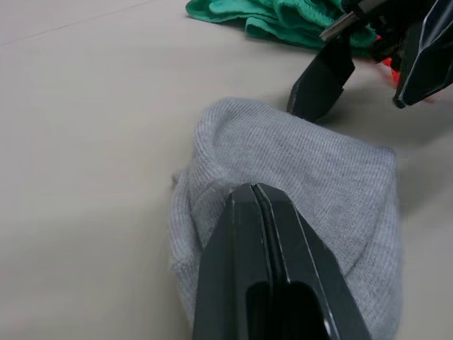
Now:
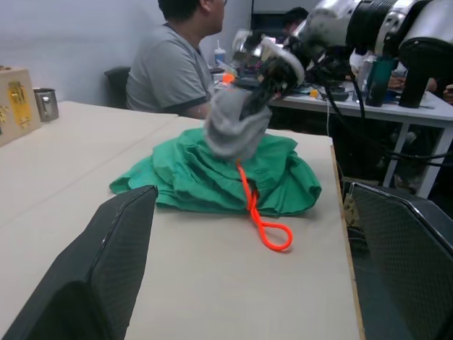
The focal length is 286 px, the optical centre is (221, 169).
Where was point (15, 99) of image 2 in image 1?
out of view
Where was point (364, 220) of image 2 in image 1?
on the gripper
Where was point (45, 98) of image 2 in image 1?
out of view
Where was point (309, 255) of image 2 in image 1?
out of view
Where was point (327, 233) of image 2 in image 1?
out of view
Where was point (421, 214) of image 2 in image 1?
on the gripper
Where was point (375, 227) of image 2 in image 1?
on the gripper
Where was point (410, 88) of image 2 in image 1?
out of view
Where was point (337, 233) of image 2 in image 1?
out of view
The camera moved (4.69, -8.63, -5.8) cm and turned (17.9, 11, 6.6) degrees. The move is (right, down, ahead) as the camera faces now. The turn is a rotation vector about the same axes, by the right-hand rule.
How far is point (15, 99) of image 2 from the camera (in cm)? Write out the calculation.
In image 1: out of view, so can't triangulate
Depth by eye ≈ 53.8 cm
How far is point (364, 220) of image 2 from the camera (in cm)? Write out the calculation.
In image 1: it moves with the camera, so can't triangulate
Depth by eye ≈ 9.2 cm
